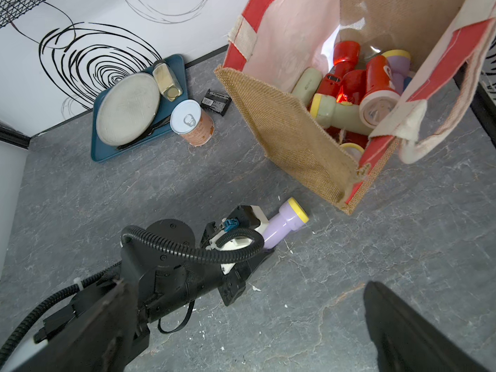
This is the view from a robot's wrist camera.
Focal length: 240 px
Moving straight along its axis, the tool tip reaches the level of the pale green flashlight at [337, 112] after 27.0 centimeters.
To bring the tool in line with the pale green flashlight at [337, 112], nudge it right.
